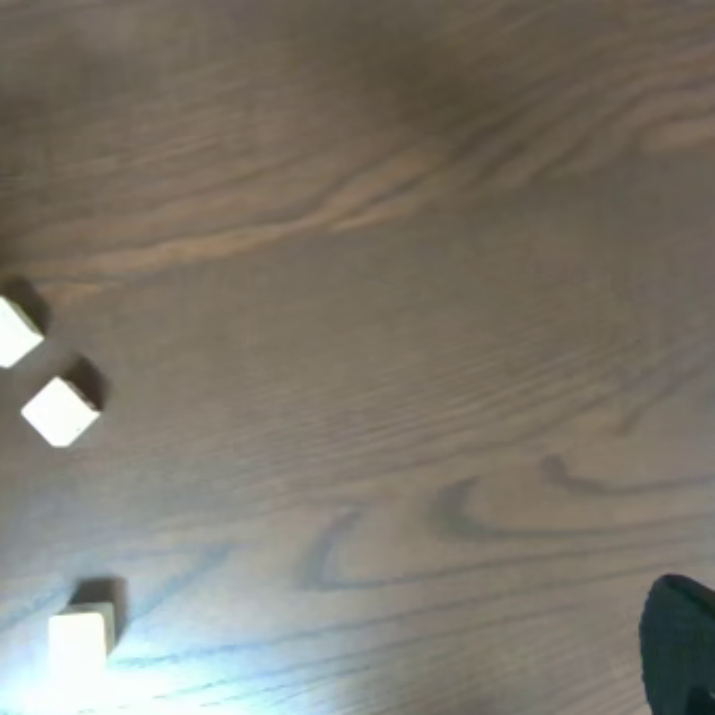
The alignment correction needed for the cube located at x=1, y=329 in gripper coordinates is 0.18 m left and 0.07 m down.
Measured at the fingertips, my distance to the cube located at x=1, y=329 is 0.37 m.
